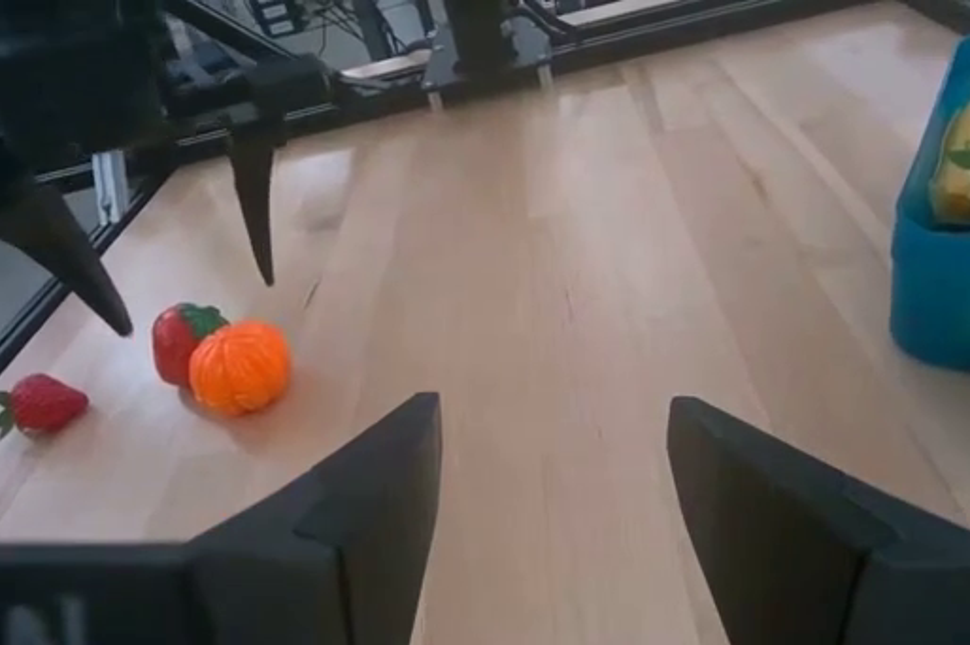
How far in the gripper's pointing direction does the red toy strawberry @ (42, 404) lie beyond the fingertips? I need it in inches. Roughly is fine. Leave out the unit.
9
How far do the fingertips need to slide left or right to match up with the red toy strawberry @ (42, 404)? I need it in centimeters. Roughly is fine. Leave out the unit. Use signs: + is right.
-27
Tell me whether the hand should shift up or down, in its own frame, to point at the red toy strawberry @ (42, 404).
down
